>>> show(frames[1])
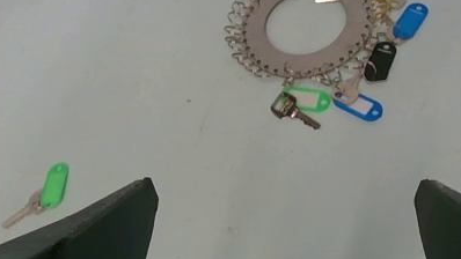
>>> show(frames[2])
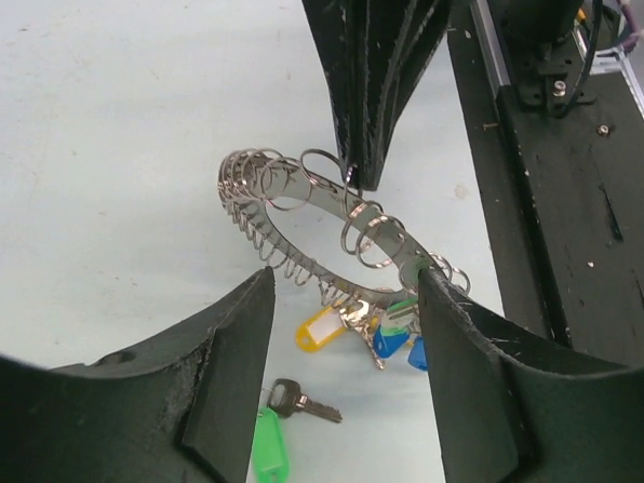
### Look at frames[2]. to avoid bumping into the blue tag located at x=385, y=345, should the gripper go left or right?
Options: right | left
left

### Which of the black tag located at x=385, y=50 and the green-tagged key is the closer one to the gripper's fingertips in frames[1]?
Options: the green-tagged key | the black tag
the black tag

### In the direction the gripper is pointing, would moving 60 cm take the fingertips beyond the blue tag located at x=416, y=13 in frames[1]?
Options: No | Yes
Yes

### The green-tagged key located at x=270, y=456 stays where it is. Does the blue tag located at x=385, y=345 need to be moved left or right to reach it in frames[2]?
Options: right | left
left

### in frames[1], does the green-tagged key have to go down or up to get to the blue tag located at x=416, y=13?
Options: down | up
up

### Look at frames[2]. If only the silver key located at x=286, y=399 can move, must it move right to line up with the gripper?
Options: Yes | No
Yes

